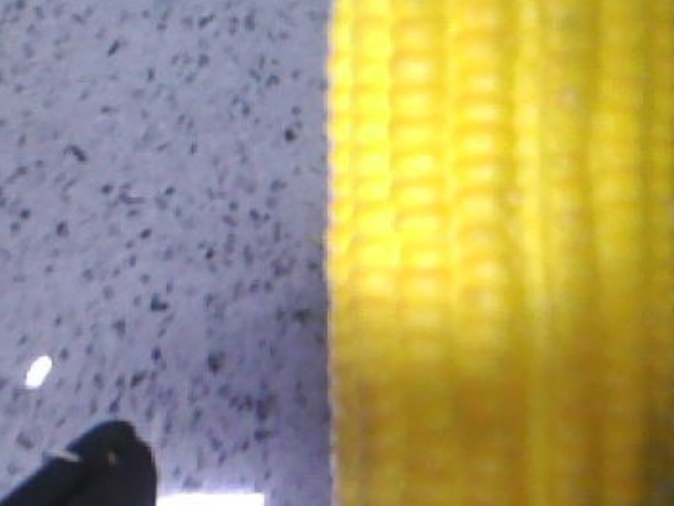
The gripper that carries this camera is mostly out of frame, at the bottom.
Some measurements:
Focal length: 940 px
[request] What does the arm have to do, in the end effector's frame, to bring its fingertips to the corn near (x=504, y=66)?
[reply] 0.5 cm to the right; 4.8 cm up; 1.9 cm forward
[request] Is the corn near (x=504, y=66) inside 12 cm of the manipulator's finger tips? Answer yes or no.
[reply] Yes
